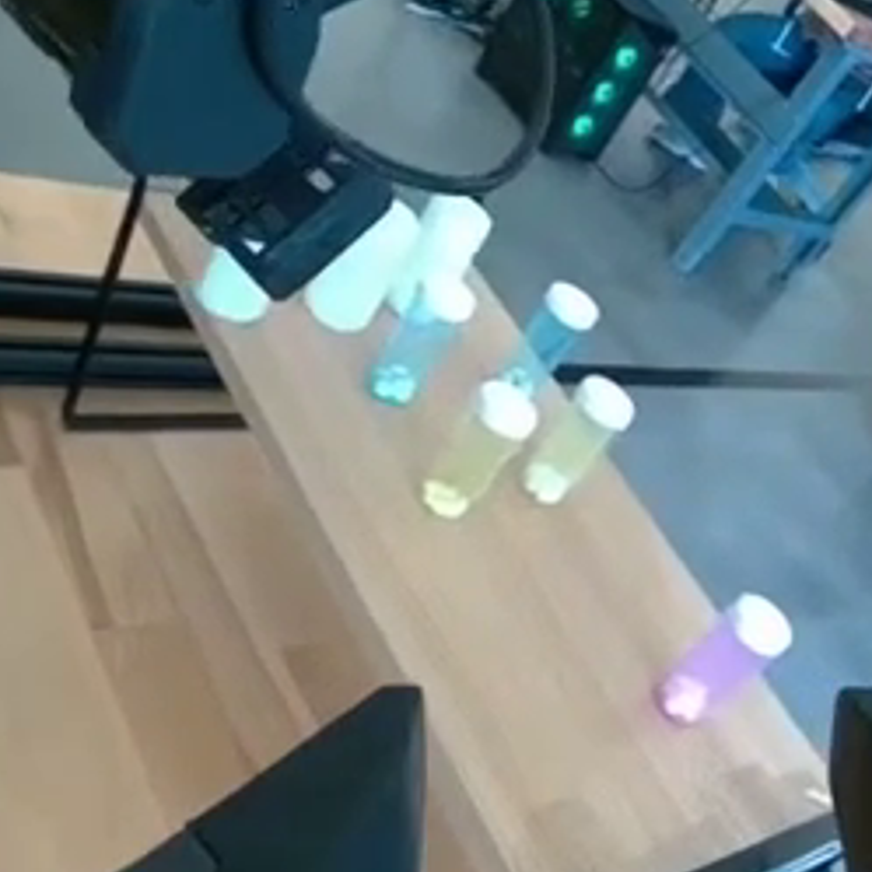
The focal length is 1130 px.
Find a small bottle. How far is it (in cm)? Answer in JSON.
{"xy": [499, 421], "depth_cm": 45.3}
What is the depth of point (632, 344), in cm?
310.6
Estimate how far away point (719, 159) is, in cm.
376.0
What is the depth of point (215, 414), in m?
0.682
